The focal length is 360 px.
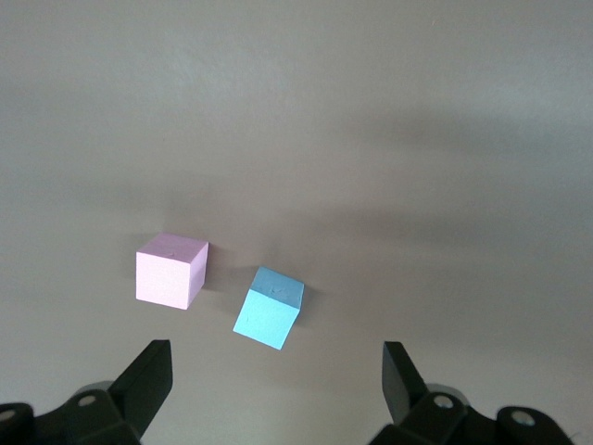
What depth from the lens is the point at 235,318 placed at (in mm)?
473

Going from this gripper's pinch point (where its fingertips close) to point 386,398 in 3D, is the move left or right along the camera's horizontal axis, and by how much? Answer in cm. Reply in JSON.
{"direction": "right", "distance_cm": 4.5}

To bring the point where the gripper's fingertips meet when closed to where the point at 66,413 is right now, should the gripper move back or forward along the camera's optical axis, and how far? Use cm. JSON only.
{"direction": "back", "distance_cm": 6.4}

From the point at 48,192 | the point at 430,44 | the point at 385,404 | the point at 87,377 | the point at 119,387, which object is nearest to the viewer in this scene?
the point at 119,387

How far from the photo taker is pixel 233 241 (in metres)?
0.437

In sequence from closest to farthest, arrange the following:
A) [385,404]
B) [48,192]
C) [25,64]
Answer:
[25,64]
[48,192]
[385,404]

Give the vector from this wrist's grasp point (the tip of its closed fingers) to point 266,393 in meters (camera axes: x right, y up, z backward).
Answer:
(-0.037, -0.175, -0.345)

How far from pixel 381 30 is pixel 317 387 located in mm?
446

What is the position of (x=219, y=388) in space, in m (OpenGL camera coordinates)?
(-0.116, -0.234, -0.515)

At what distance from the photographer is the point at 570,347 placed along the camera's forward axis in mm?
441

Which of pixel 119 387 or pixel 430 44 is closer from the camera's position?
pixel 119 387

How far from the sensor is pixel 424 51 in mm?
350

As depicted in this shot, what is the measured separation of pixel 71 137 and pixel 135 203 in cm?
10.2

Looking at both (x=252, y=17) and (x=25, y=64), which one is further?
(x=25, y=64)

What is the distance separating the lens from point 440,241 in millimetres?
412

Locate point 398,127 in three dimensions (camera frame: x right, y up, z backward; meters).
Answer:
(0.104, 0.104, -0.376)

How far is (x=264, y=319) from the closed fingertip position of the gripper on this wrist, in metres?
0.239

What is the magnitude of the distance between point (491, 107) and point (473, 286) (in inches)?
8.05

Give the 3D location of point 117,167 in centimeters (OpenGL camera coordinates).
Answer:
(-21.4, 7.0, -41.9)

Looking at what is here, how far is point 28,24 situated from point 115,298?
0.329 m

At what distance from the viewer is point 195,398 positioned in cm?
52.5

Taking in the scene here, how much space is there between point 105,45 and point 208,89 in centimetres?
11.7

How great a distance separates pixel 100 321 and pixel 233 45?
1.315ft

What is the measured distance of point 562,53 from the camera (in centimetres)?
34.0

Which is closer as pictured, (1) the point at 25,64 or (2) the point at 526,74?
(2) the point at 526,74

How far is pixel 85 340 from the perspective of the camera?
1.668 feet

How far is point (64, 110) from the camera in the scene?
1.322 ft
